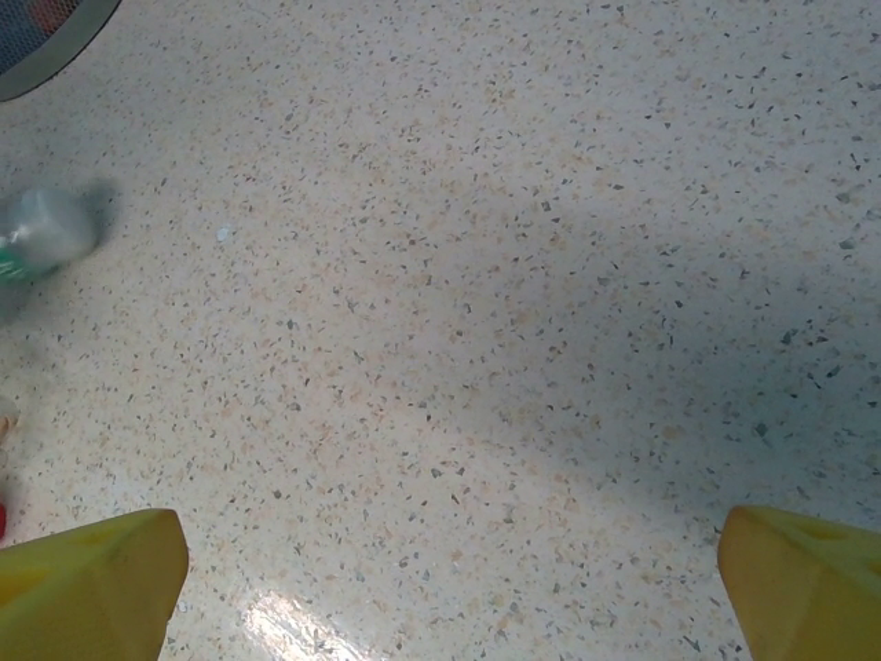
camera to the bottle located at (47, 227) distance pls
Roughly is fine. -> About 30 centimeters
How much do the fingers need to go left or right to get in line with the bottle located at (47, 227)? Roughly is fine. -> Left by 23 centimeters
